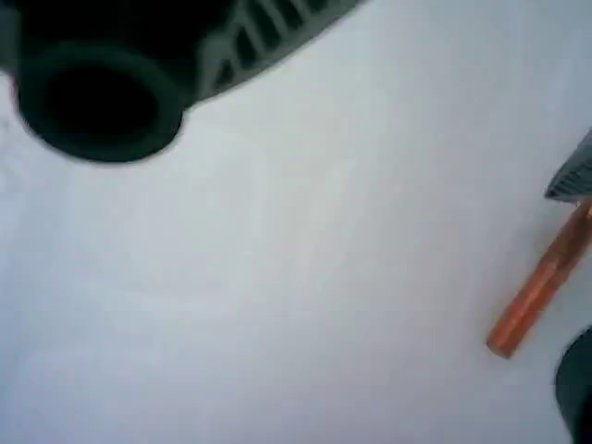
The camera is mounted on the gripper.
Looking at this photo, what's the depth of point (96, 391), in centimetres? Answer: 28.0 centimetres
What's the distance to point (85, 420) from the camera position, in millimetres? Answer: 280 millimetres
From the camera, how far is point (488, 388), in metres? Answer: 0.273 metres
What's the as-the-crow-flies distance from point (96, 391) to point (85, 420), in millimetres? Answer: 21 millimetres
